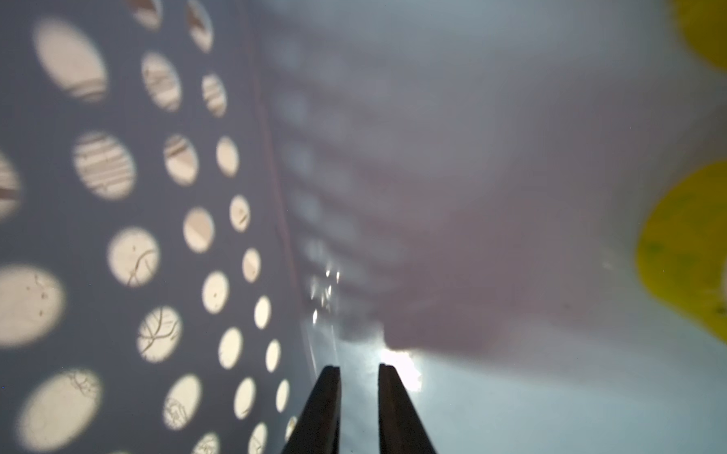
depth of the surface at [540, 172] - 0.079 metres
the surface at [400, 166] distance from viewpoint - 0.088 metres
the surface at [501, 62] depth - 0.073 metres
